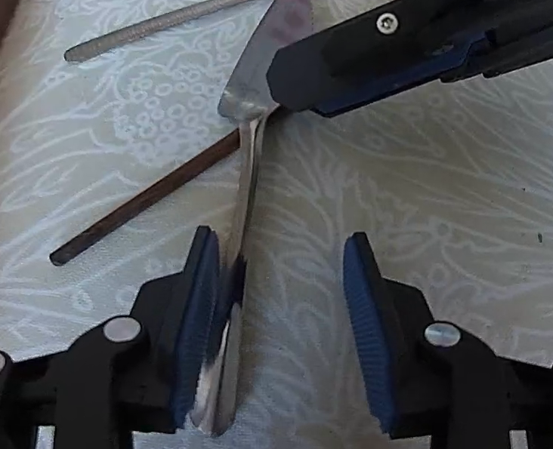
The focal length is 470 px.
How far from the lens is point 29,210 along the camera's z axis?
0.140 metres

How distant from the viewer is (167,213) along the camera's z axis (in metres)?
0.142

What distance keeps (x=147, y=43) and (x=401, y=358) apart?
15.9cm

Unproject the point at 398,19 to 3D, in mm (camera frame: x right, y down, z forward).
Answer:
(30, -49, 103)

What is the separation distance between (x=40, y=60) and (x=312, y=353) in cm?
16.0

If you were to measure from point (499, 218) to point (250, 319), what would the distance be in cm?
8.6

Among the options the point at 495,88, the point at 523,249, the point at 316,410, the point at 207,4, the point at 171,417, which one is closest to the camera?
the point at 171,417

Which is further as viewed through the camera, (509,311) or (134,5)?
(134,5)

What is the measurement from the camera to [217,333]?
12.4 cm

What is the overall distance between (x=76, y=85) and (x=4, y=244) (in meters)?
0.071

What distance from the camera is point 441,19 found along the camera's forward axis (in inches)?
3.93

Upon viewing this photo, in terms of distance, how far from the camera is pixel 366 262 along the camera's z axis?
0.348ft

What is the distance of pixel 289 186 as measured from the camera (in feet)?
0.483

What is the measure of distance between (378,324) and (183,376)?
1.50 inches

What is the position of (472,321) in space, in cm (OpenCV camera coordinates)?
(5.7, 3.1, 12.6)

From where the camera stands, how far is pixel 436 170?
15.0cm

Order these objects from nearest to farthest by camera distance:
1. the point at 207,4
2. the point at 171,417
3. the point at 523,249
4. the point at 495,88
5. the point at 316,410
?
the point at 171,417 → the point at 316,410 → the point at 523,249 → the point at 495,88 → the point at 207,4

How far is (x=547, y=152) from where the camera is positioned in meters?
0.154

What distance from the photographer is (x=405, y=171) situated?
0.492 feet

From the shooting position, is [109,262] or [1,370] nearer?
[1,370]

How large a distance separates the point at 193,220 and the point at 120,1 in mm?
124

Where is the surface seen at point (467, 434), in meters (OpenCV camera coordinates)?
(0.028, 0.033, 0.061)
